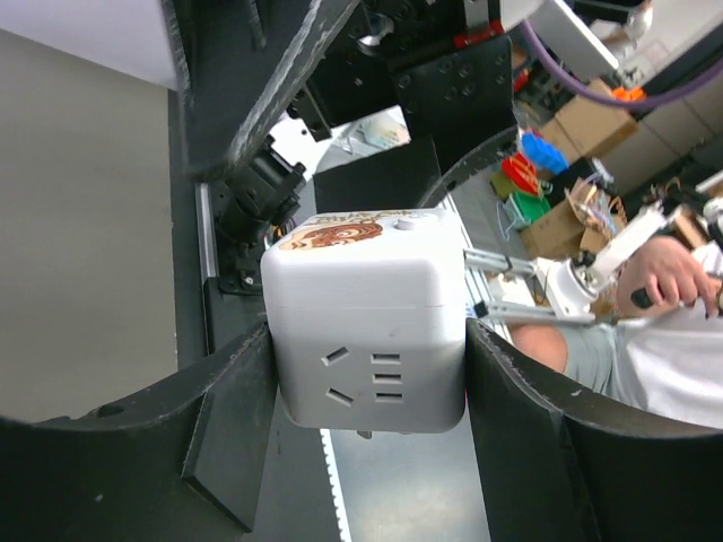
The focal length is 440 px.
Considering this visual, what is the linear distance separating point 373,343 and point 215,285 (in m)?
0.45

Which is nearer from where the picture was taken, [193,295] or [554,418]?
[554,418]

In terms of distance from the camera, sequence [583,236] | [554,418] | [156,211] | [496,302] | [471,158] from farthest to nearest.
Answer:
[583,236] → [496,302] → [156,211] → [471,158] → [554,418]

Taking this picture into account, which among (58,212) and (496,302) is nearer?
(58,212)

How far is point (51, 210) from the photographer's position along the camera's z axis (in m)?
0.46

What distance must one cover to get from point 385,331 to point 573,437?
63 mm

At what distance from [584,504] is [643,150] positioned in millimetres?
4913

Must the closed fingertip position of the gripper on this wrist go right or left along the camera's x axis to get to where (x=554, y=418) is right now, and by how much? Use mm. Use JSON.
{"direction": "right", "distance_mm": 29}

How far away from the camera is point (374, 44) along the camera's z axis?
18.4 cm

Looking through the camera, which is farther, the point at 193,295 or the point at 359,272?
the point at 193,295

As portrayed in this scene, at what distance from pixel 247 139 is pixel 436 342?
7.1cm

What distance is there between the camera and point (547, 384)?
3.43 inches

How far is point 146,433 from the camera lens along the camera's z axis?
0.06 meters

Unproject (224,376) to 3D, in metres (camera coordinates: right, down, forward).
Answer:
(-0.031, 0.022, 0.094)

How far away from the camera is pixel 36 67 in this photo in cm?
54.6

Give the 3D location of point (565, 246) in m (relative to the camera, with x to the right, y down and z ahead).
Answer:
(1.380, -0.174, 3.059)

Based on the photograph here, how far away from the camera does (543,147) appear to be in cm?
385.4

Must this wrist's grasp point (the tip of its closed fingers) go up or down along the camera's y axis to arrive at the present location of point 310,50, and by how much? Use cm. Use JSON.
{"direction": "up", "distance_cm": 7.5}

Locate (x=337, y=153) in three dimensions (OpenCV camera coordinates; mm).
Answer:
(-54, -214, 795)

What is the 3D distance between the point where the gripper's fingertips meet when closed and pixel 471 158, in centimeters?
10.4

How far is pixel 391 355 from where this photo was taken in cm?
12.3

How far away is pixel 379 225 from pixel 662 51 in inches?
206.21

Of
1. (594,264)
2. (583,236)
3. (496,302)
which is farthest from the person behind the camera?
(583,236)

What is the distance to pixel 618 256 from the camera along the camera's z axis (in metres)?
0.96

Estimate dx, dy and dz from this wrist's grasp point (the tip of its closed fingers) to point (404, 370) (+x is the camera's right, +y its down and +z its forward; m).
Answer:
(0.010, 0.009, -0.025)

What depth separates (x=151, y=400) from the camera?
0.08 meters

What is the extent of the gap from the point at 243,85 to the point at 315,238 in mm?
44
